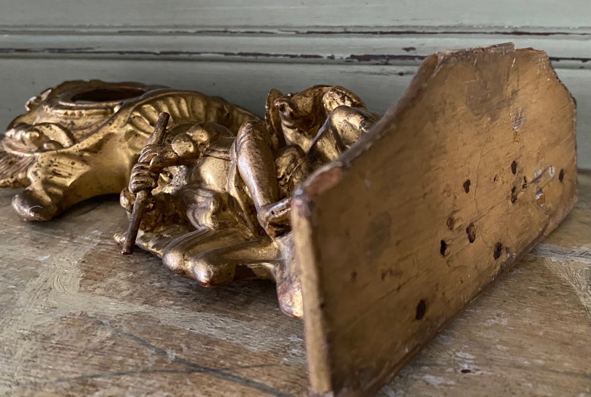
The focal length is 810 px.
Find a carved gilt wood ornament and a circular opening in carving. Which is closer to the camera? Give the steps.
Carved gilt wood ornament: at (240, 189), depth: about 43.8 cm
Circular opening in carving: at (107, 95), depth: about 60.0 cm
Compare the depths: 43.8 < 60.0
Closer: carved gilt wood ornament
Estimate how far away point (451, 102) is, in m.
0.38
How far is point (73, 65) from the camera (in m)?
0.69
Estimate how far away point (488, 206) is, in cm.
41.0
